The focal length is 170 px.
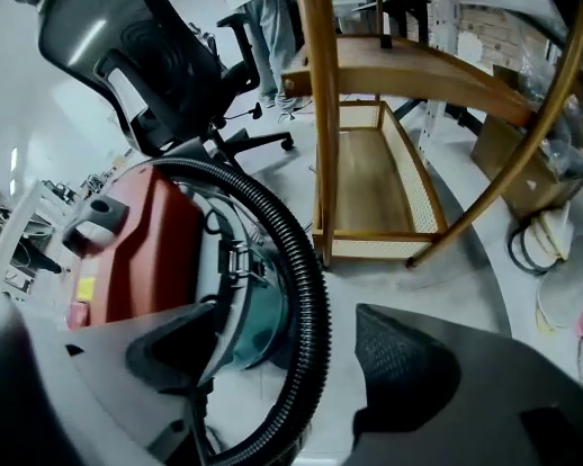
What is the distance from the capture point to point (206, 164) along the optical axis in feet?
0.754

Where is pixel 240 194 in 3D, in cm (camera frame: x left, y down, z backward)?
(7.0, -5.3, -22.4)

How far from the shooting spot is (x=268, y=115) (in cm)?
114.9

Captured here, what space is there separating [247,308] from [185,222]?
4.71 inches

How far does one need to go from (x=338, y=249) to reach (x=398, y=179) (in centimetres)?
38.0

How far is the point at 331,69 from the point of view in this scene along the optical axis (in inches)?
3.23

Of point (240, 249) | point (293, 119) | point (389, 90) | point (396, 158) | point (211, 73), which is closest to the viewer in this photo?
point (389, 90)

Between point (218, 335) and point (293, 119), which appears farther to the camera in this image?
point (293, 119)

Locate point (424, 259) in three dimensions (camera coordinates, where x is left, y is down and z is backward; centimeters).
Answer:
(-32.7, 6.8, -36.1)

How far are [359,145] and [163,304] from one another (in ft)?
2.657

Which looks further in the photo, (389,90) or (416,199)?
(416,199)

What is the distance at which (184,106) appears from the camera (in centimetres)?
35.4

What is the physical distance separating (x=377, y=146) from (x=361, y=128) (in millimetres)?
144

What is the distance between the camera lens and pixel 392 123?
1.742 feet

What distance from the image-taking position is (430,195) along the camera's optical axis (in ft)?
1.140

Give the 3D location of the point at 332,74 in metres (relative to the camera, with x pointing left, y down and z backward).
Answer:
(-0.028, -0.103, -0.085)

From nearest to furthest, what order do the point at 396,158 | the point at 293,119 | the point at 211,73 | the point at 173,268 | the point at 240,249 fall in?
the point at 173,268, the point at 240,249, the point at 211,73, the point at 396,158, the point at 293,119

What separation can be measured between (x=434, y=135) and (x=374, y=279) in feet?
1.538

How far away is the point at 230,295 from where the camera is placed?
0.567 feet

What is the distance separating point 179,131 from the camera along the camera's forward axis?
1.291ft

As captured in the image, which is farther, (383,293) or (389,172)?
(389,172)

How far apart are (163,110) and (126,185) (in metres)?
0.354

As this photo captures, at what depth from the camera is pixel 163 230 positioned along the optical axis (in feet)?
0.477
